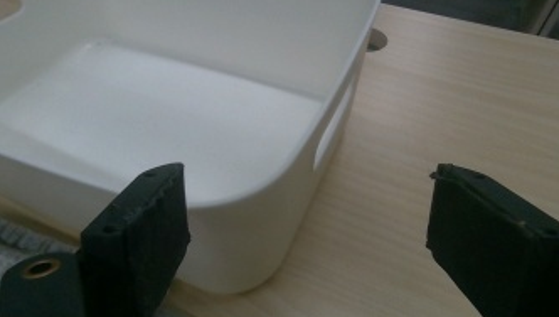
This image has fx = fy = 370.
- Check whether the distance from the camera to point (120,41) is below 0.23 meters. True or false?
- False.
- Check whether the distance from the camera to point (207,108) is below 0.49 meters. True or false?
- True.
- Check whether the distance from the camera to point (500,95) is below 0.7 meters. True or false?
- True.
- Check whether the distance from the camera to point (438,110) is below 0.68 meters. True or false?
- True.
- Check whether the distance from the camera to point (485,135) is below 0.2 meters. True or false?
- False.
